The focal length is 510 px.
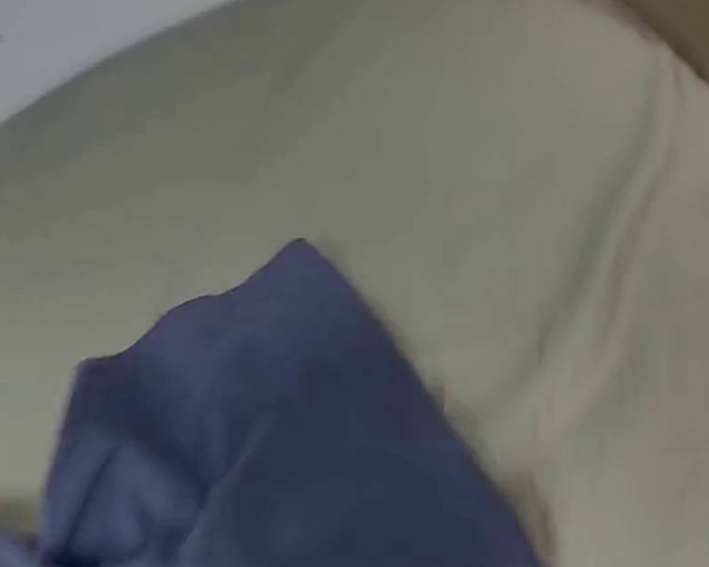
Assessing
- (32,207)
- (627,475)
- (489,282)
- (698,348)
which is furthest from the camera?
(32,207)

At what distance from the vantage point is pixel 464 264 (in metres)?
0.253

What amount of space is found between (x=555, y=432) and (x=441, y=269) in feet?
0.336

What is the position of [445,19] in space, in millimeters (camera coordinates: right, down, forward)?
(79, -263, 466)

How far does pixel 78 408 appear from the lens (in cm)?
22.0

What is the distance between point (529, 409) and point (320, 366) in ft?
0.296

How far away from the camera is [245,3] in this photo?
0.717m

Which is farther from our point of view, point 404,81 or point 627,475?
point 404,81

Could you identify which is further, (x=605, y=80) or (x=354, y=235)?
(x=605, y=80)

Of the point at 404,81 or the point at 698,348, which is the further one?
the point at 404,81

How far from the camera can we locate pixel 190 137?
0.441m

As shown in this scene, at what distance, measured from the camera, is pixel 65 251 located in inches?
15.55

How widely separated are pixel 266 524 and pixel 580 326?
0.157 meters

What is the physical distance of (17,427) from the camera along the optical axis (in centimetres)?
28.6

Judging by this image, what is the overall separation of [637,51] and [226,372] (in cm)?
39.0

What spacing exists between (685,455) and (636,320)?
66 millimetres

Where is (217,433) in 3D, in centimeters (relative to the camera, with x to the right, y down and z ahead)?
(-6.1, 6.2, 21.2)

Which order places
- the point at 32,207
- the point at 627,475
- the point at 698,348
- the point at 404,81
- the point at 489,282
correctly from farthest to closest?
the point at 32,207 > the point at 404,81 > the point at 489,282 > the point at 698,348 > the point at 627,475

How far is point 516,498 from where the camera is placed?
0.565 feet

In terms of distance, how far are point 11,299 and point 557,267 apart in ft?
1.376

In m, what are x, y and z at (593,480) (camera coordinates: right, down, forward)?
(0.089, 0.072, 0.167)

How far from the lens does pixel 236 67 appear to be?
524mm

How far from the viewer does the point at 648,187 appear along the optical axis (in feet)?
0.833
